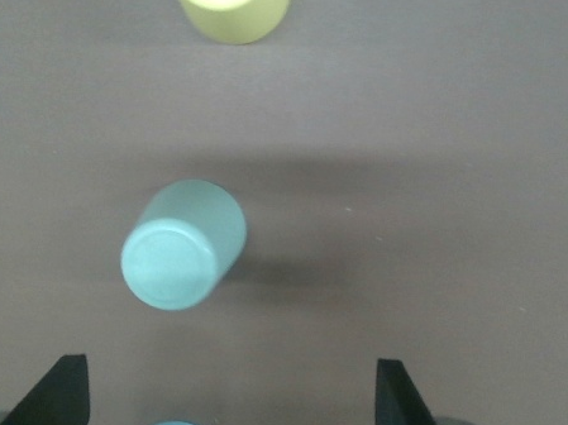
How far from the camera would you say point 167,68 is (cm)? roughly 33.5 centimeters
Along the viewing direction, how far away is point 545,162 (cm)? roughly 34.9 centimeters
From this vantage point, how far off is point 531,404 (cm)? roughly 39.5 centimeters
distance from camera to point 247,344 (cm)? roughly 38.5 centimeters
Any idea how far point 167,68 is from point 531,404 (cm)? roughly 37.8 centimeters
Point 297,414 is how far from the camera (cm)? roughly 39.9 centimeters
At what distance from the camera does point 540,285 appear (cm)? roughly 37.1 centimeters
